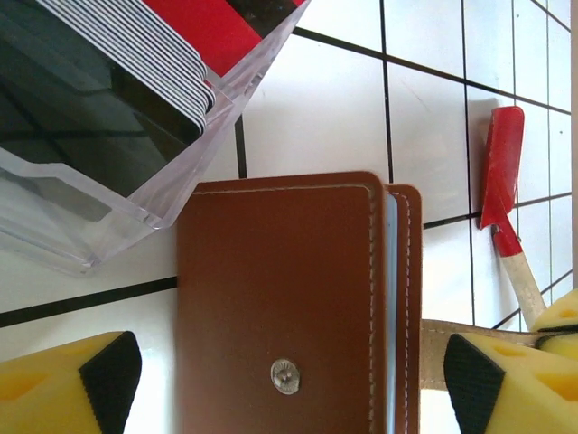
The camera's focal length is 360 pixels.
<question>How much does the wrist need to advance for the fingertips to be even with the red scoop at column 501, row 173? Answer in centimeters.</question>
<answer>About 19.6 centimeters.</answer>
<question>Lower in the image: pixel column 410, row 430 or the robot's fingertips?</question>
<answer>Pixel column 410, row 430.</answer>
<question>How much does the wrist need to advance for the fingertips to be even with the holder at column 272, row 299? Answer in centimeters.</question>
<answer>About 0.8 centimeters.</answer>
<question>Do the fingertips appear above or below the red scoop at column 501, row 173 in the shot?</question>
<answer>Below.</answer>
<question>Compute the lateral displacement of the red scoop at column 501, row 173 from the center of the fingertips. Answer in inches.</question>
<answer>6.5 inches right.</answer>
